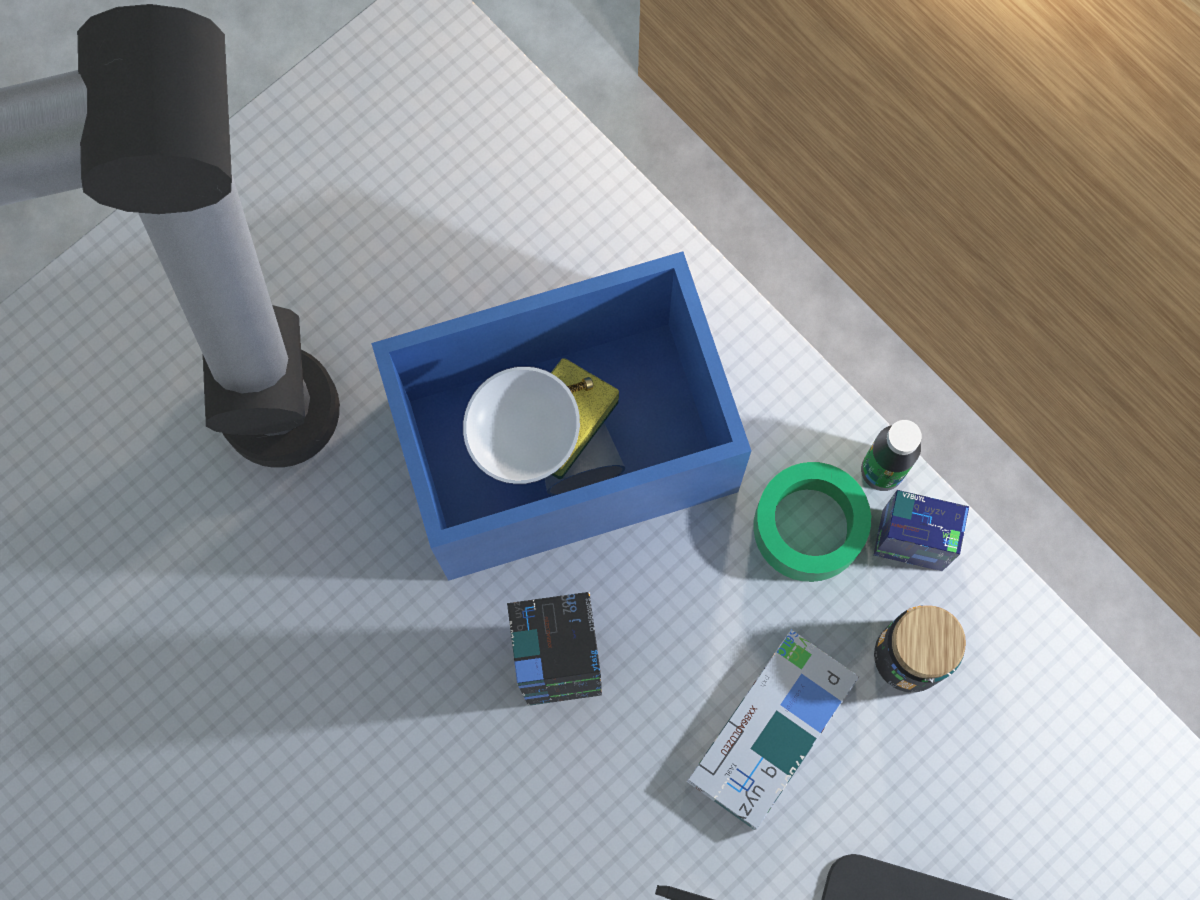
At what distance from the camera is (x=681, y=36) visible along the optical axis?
2.39 metres

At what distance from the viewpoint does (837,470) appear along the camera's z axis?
1675mm

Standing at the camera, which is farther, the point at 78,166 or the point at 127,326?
the point at 127,326

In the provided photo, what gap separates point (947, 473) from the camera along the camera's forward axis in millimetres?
2492

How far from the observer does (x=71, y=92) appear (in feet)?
3.45

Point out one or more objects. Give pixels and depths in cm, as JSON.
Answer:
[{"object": "jar", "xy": [920, 648], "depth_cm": 156.9}]

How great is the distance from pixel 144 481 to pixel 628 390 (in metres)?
0.49

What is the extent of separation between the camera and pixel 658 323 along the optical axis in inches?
68.74

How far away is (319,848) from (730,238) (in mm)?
1258

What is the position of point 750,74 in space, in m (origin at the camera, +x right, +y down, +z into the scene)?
(0.200, -0.498, 2.294)

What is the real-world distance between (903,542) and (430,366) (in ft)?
1.57

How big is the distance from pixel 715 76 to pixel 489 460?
0.99 metres

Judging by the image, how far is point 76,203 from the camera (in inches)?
102.52

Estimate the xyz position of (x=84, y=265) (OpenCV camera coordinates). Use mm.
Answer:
(-532, -190, 1783)

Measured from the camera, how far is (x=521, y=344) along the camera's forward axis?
167.6 centimetres

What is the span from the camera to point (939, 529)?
161.5 centimetres

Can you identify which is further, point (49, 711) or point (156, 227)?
point (49, 711)

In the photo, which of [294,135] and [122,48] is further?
[294,135]
